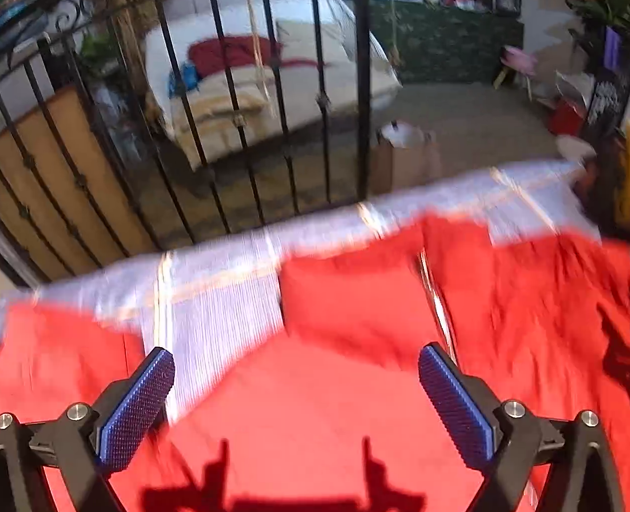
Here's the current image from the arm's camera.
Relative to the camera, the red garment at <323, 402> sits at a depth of 22.4 centimeters.
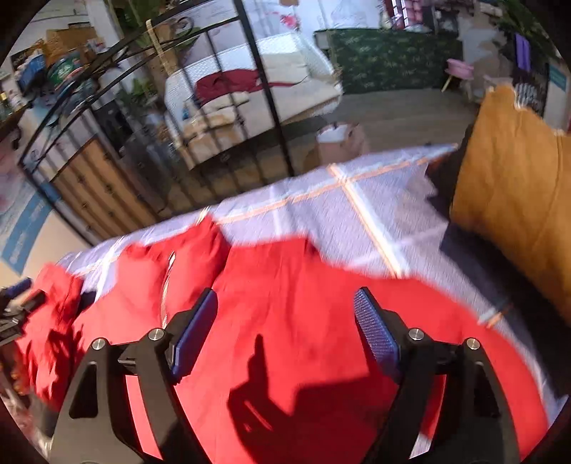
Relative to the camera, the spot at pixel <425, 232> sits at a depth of 28.3 centimeters.
